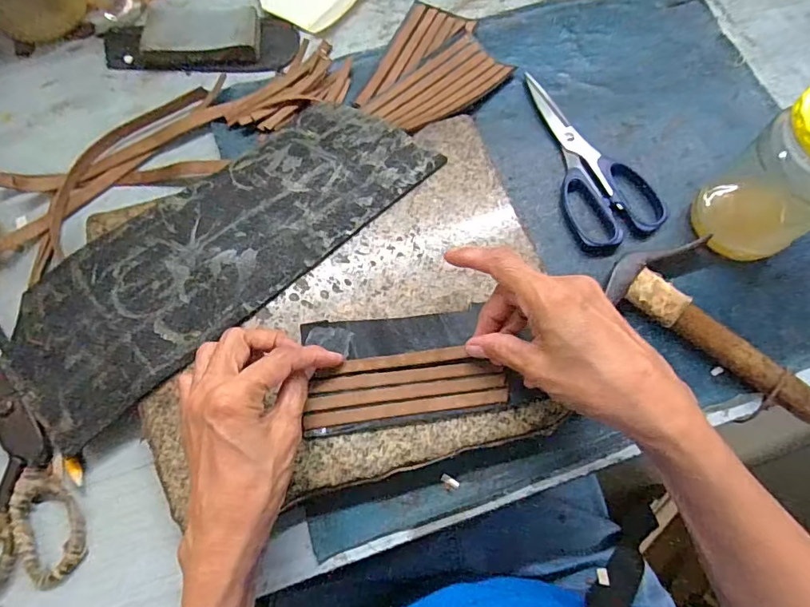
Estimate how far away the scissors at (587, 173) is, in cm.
43.5
